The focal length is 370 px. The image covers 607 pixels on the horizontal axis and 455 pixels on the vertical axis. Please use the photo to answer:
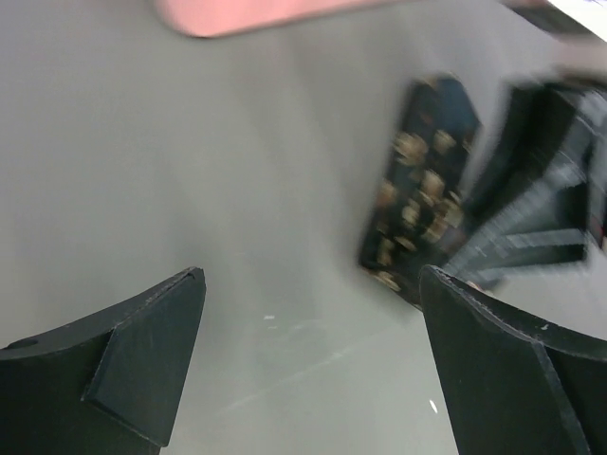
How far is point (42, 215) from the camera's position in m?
0.204

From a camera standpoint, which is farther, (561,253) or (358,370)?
(358,370)

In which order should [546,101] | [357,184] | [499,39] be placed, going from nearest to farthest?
1. [546,101]
2. [357,184]
3. [499,39]

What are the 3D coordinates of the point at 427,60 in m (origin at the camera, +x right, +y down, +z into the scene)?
(0.111, -0.157, 0.344)

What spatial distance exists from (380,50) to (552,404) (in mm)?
320

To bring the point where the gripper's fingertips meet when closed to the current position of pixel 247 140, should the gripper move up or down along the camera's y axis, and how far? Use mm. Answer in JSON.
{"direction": "up", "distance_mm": 80}

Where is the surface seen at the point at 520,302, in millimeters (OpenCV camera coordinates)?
(189, 67, 327)

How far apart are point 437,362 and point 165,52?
250mm

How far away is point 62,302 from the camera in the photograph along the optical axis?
0.200 meters

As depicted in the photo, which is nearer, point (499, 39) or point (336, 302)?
point (336, 302)

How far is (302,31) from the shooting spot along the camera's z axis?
296 millimetres

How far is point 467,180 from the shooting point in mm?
315

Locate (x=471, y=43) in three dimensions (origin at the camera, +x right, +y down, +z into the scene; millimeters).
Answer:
(166, -188, 373)

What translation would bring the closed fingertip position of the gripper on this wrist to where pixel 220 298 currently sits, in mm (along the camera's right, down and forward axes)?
(-56, 25, 83)

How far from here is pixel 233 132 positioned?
25.7 centimetres

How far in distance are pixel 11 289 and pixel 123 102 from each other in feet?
0.410

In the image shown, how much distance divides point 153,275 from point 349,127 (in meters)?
0.182

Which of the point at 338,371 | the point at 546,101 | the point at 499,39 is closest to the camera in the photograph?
the point at 546,101

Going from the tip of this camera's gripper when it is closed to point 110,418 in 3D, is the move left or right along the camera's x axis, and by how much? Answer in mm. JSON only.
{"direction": "left", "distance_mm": 45}

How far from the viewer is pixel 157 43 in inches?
9.78

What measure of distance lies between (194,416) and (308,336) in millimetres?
84

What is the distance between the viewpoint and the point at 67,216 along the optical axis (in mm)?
209

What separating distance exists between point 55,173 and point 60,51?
0.078 m

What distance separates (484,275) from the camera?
230mm

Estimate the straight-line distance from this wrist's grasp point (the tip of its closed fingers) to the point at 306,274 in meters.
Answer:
0.109

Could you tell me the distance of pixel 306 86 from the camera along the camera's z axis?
287mm

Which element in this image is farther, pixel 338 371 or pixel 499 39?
pixel 499 39
